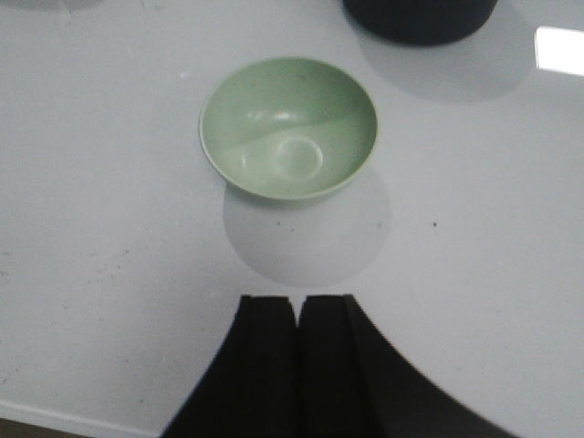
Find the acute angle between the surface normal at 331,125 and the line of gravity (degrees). Roughly 61 deg.
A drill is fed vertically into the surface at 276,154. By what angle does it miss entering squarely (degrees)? Roughly 2 deg.
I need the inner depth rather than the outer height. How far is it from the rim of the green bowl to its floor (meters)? Roughly 0.048m.
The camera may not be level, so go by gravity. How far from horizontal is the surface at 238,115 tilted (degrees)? Roughly 72 deg.
